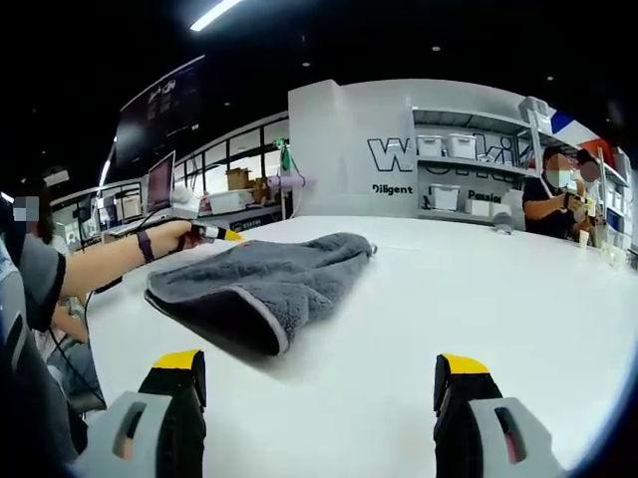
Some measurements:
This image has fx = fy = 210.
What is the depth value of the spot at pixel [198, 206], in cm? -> Around 41.9 cm
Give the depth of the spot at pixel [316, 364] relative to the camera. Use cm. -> Around 15.6 cm
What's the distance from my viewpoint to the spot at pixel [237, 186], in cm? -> Around 275.0 cm
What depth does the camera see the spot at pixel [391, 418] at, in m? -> Around 0.099 m
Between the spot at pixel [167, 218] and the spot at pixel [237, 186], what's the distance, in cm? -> Around 242.0 cm
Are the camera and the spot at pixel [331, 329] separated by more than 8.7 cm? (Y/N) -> Y
